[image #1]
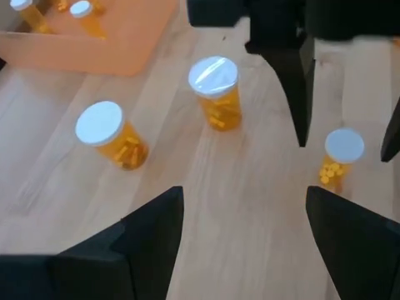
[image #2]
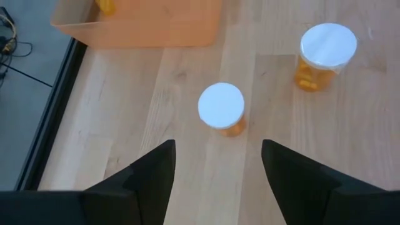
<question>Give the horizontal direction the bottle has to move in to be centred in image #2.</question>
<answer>left</answer>
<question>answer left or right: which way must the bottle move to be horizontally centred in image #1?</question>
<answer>right</answer>
